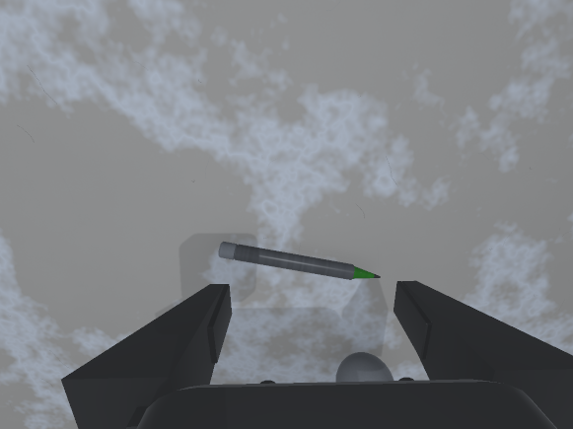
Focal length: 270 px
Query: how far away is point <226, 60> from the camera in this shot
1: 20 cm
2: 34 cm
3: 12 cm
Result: 3
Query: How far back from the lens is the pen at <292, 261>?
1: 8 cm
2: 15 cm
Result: 2
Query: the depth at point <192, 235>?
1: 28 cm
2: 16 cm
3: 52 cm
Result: 2
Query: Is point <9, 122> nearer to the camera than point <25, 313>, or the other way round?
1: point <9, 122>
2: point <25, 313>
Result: 1
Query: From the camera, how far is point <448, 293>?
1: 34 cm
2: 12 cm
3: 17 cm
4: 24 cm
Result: 3
